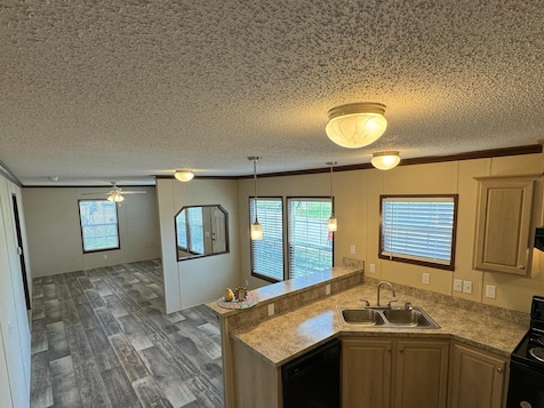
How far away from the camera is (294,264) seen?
513 centimetres

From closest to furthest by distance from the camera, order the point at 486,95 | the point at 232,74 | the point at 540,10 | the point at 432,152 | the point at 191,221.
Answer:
the point at 540,10 < the point at 232,74 < the point at 486,95 < the point at 432,152 < the point at 191,221

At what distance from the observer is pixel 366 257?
154 inches

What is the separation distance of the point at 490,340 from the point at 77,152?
3.65m

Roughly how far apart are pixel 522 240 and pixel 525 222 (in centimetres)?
15

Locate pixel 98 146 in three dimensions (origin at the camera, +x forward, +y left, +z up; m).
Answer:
(2.19, 1.22, 0.39)

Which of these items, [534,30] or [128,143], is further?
[128,143]

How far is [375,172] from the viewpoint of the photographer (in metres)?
3.80

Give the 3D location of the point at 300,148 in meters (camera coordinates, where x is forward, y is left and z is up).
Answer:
(2.40, -0.22, 0.42)

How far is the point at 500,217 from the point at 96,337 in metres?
5.40

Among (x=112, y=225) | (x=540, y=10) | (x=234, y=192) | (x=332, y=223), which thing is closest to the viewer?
(x=540, y=10)

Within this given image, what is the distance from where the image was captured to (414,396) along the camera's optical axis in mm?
2626

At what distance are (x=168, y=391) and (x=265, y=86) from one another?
348cm

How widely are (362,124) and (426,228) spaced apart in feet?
8.45

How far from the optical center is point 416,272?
3395mm

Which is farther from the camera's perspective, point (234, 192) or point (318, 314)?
point (234, 192)

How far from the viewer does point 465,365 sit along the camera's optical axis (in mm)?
2448

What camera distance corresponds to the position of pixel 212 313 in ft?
17.2

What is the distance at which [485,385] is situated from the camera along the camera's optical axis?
2.34 meters

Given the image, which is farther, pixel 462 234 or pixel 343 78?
pixel 462 234

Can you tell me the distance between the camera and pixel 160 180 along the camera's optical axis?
524 centimetres

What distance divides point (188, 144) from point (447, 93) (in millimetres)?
1599

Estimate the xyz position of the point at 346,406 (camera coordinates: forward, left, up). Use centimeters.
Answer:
(271, -70, -190)
